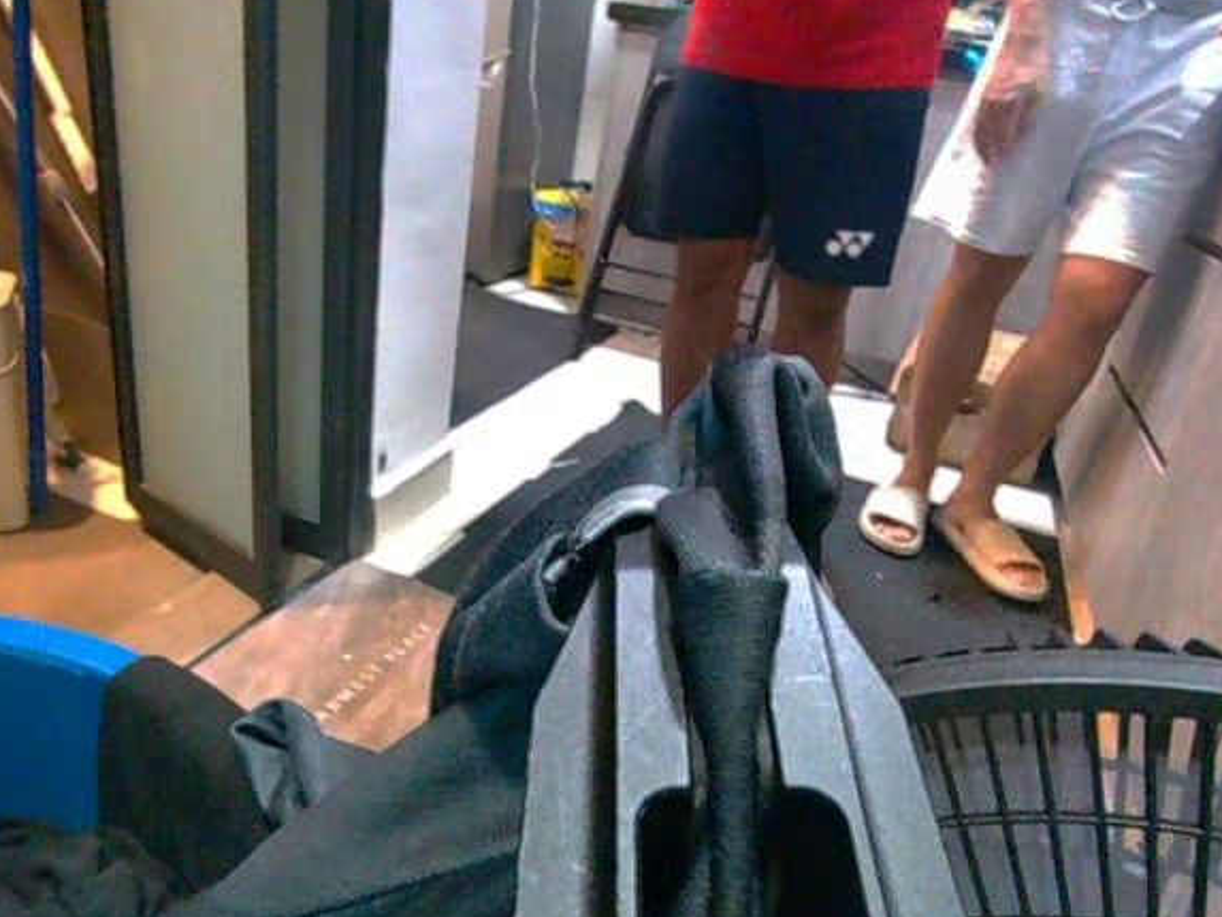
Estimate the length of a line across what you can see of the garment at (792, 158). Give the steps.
Physical size ≈ 21.9 cm
Edge pixels: (782, 266), (799, 90)
Apparent size = √((799 - 782)² + (266 - 90)²) = 177 px
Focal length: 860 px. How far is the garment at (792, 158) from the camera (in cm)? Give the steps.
Depth = focal length · physical size / apparent size = 860 · 21.9 / 177 = 106.4 cm
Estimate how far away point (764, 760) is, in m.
0.072
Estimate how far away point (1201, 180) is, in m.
1.172
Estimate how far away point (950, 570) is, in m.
1.349
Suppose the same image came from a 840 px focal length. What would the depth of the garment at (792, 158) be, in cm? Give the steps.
Depth = focal length · physical size / apparent size = 840 · 21.9 / 177 = 103.9 cm
